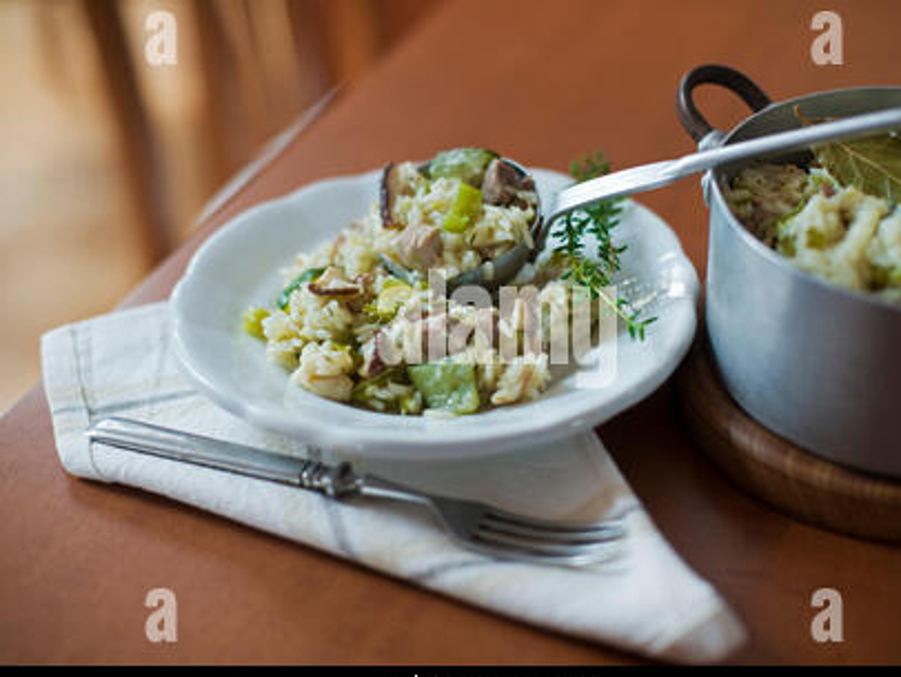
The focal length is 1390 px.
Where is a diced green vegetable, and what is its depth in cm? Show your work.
Position in the image: (447, 385)
Endpoints: (409, 367), (478, 400)
Apparent size = sqrt((478 - 409)^2 + (400 - 367)^2) = 76 px
Actual size: about 3.0 cm
Depth = focal length * actual size / apparent size = 1390 * 3.0 / 76 = 54.9 cm
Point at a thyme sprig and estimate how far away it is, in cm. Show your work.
Position in the image: (604, 245)
Endpoints: (575, 160), (633, 338)
Apparent size = sqrt((633 - 575)^2 + (338 - 160)^2) = 187 px
Actual size: about 8.1 cm
Depth = focal length * actual size / apparent size = 1390 * 8.1 / 187 = 60.2 cm
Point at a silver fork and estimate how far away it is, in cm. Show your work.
Position in the image: (353, 484)
Endpoints: (92, 427), (615, 551)
Apparent size = sqrt((615 - 92)^2 + (551 - 427)^2) = 537 px
Actual size: about 19.4 cm
Depth = focal length * actual size / apparent size = 1390 * 19.4 / 537 = 50.2 cm
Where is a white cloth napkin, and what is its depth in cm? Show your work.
Position in the image: (389, 531)
Endpoints: (43, 365), (742, 631)
Apparent size = sqrt((742 - 43)^2 + (631 - 365)^2) = 748 px
Actual size: about 27.5 cm
Depth = focal length * actual size / apparent size = 1390 * 27.5 / 748 = 51.1 cm
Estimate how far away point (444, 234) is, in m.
0.595
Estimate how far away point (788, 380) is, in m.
0.495
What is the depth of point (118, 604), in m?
0.498
